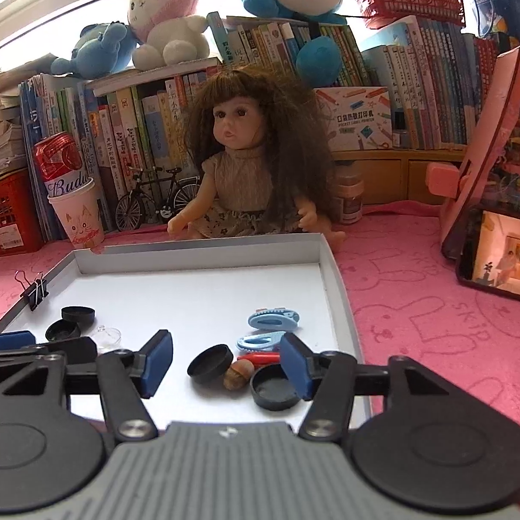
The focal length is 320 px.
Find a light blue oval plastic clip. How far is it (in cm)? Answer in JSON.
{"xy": [270, 319], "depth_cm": 24.5}
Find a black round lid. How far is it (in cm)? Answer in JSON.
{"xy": [272, 388], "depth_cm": 19.2}
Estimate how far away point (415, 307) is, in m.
0.248
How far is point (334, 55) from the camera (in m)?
0.372
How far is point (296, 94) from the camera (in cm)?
32.8
